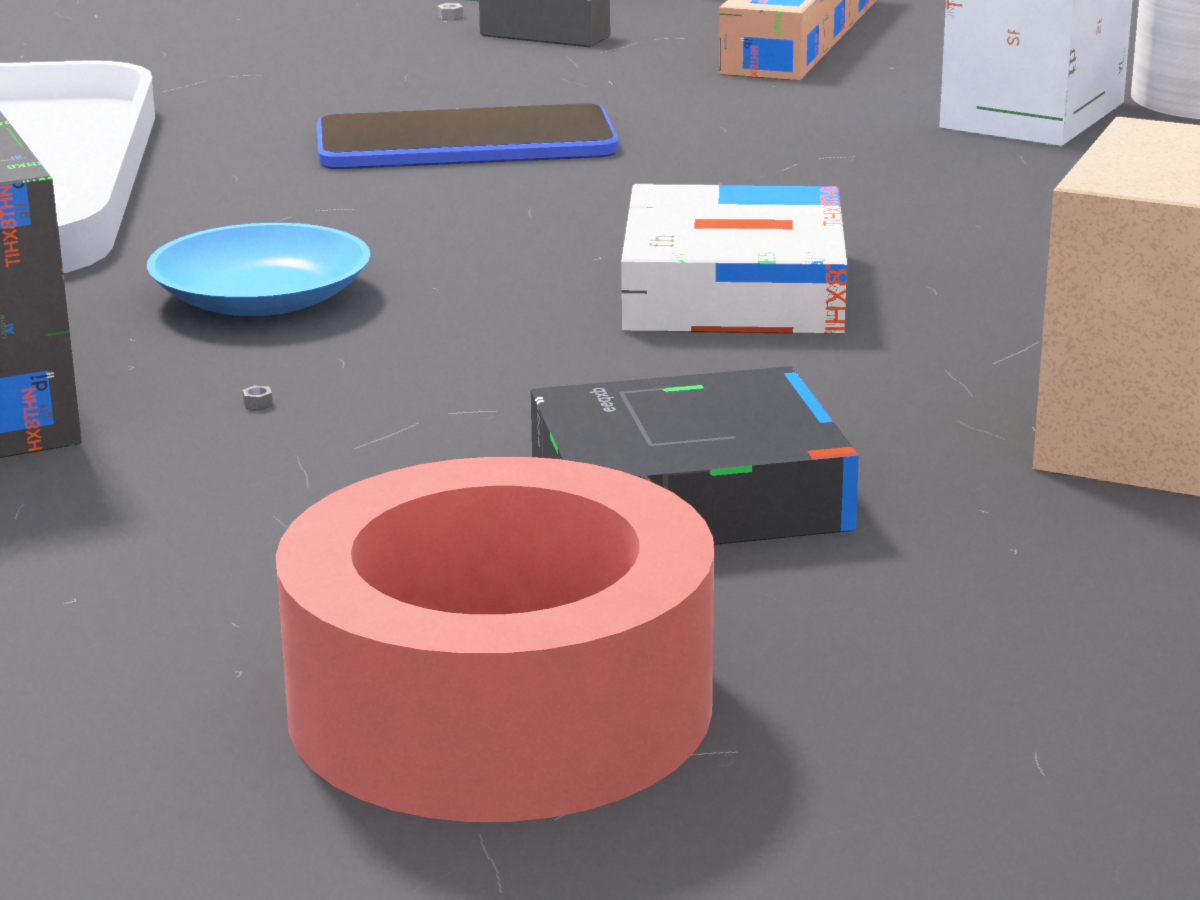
What's the depth of the box at pixel (713, 447) in this frame (inches)? A rough figure will do.
28 in.

the depth at the nut at pixel (257, 397) (inches)? A rough figure will do.
32 in.

What's the range from the camera to the point at (493, 641) (inches)? A rough figure will do.
22 in.

Let me know the depth of the point at (566, 621). In inches, please. A rough figure will do.
23 in.

Tell me how far into the scene the point at (431, 583) sits, measured from the camera. In inches, please. A rough figure will do.
26 in.

From this vantage point, how far off is the point at (543, 219) (inches)? A rough figure will do.
40 in.

Range to the point at (181, 837) (inches)? A rough figure will do.
23 in.

